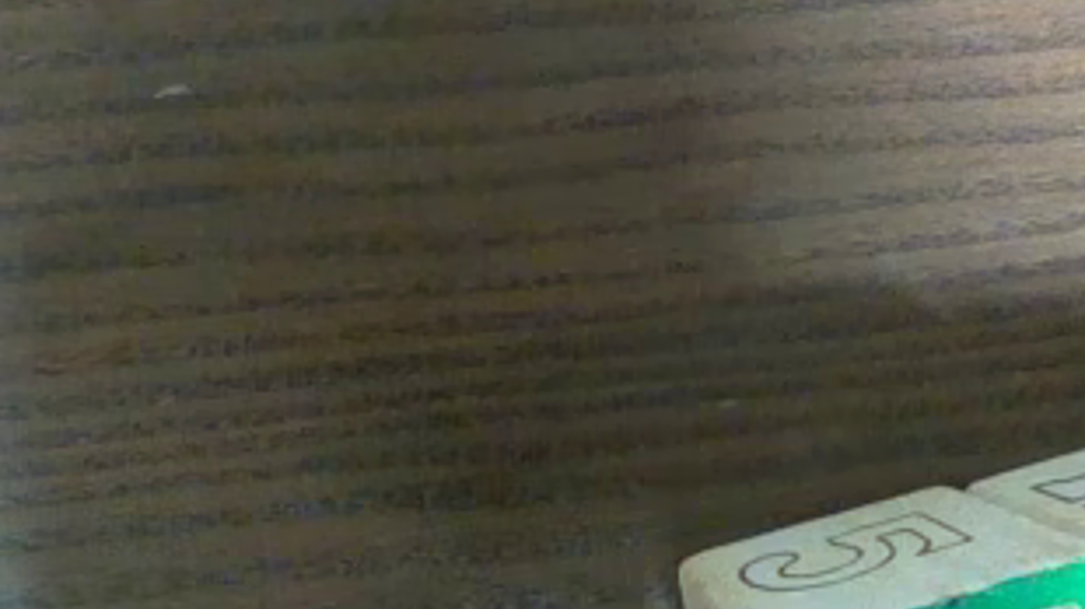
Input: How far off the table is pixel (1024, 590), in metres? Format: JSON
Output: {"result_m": 0.029}
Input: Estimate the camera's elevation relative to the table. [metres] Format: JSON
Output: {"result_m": 0.108}
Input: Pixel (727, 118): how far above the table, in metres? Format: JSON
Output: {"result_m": 0.000}
